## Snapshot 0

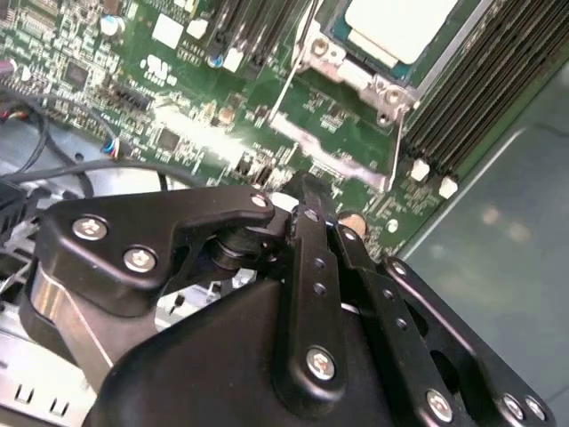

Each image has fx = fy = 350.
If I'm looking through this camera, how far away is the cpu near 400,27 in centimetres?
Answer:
17.2 cm or so.
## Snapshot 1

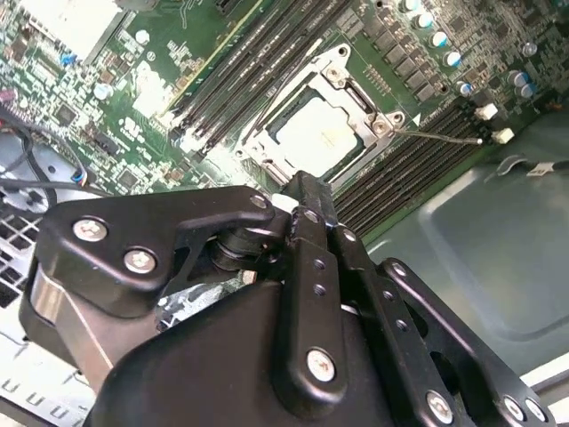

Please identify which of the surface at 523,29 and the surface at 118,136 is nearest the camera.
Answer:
The surface at 523,29 is nearer the lens.
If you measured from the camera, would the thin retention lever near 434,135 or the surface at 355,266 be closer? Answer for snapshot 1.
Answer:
The surface at 355,266 is nearer.
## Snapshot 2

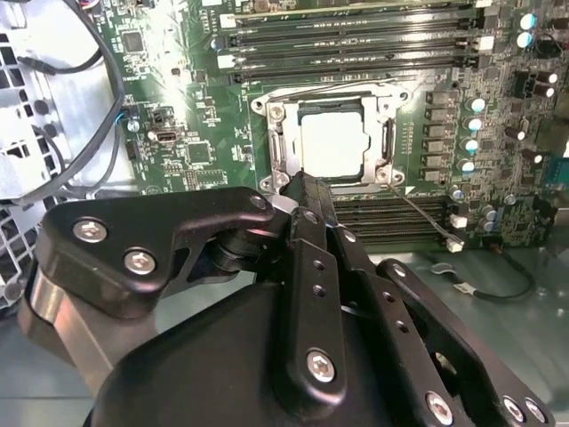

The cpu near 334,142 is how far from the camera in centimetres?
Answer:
About 23.6 cm from the camera.
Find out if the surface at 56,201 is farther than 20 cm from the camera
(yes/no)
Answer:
yes
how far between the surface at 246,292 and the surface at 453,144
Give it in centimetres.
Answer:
Best guess: 21.3 cm.
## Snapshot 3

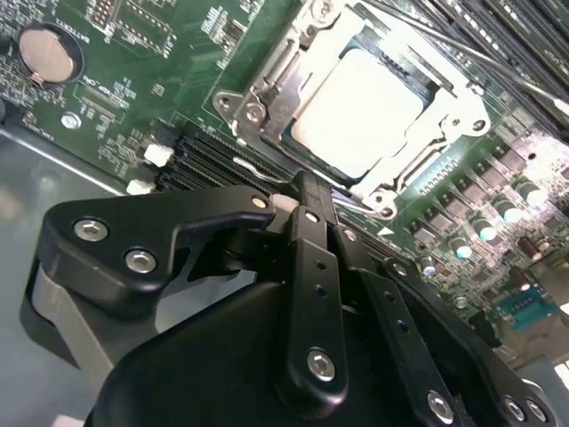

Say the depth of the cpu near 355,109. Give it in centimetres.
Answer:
Looks like 14.3 cm.
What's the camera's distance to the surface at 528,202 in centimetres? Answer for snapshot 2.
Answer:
Depth: 25.8 cm.
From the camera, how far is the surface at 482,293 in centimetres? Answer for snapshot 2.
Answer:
About 23.2 cm from the camera.
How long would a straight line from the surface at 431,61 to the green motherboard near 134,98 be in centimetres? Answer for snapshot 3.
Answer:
~12.4 cm
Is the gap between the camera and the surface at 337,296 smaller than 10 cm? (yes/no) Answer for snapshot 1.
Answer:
yes
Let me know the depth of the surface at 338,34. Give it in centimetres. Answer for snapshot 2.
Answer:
Depth: 21.2 cm.
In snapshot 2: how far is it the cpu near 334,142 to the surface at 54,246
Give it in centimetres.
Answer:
Around 19.5 cm.
